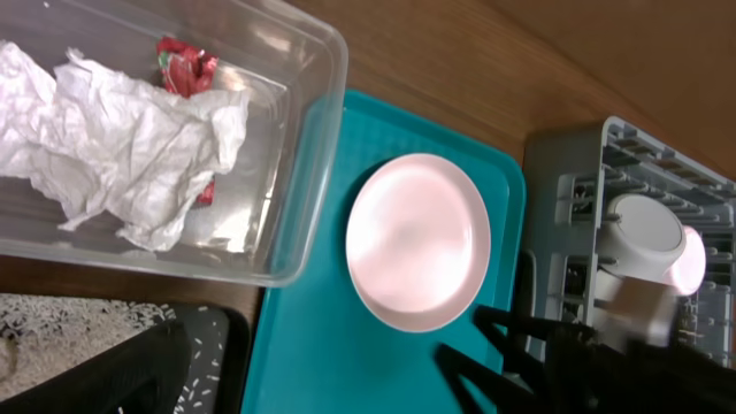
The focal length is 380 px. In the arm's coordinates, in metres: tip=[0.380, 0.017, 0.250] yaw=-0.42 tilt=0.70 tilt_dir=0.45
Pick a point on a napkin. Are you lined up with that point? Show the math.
Napkin: at (127, 138)
Going straight down, the gripper lands at: (246, 274)
Offset right in the picture ~ -0.070 m
Offset up in the picture ~ 0.089 m
Picture right, in the arm's axes = (cos(yaw), sin(yaw)) = (cos(-0.42), sin(-0.42)) = (0.913, -0.408)
Picture up, in the arm's axes = (-sin(yaw), cos(yaw)) = (0.408, 0.913)
Move = offset right * picture right + offset up * picture up = -0.070 * (0.913, -0.408) + 0.089 * (0.408, 0.913) = (-0.028, 0.110) m
Goal = tip + move = (0.380, 0.017) + (-0.028, 0.110) = (0.352, 0.127) m
Length of the move = sqrt((-0.028)**2 + 0.110**2) = 0.114 m
Lined up (within 0.02 m)? 0.114 >= 0.02, so no
